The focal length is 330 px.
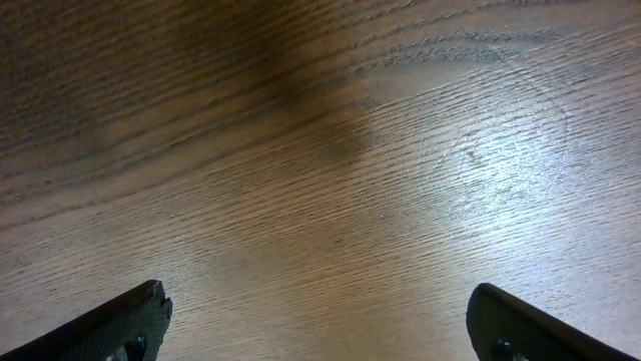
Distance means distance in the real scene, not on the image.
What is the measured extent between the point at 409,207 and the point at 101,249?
141mm

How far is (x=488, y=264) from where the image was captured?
0.156m

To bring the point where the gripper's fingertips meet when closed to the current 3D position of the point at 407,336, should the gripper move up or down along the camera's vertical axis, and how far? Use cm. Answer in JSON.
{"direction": "down", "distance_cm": 5.4}

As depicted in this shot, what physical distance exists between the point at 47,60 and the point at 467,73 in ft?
0.468

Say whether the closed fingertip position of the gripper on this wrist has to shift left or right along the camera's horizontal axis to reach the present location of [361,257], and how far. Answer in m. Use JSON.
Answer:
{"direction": "right", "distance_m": 0.021}

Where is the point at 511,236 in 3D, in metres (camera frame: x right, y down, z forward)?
(0.089, 0.026, 0.148)

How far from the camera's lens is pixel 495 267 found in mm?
157

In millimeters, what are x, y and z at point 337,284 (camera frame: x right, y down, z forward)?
(10, 52, 161)

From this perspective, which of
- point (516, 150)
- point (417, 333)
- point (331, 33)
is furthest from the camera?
point (417, 333)

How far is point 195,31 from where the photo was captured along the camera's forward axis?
4.10 inches

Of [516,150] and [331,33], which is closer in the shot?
[331,33]

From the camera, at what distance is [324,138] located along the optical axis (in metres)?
0.123

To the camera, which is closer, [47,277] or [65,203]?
[65,203]

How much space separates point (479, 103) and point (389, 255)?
0.076 metres

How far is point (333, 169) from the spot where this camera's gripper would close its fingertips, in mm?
52

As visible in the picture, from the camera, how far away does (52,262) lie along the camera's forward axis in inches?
6.01

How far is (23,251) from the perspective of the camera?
0.489ft

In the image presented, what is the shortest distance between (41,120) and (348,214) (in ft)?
0.401

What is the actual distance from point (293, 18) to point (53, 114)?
0.094 meters

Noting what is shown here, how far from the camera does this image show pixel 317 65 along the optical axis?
0.110 meters

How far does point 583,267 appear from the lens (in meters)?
0.158

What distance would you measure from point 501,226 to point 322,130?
0.092 m

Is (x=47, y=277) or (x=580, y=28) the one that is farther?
(x=47, y=277)

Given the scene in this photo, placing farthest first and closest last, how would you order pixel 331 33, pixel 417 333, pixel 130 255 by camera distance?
pixel 417 333, pixel 130 255, pixel 331 33

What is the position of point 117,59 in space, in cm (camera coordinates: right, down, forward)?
(-6.7, -4.0, 10.8)

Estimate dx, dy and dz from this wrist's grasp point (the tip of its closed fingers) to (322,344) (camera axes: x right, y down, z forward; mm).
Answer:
(3, 60, 90)

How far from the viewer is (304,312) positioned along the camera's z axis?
0.171 m
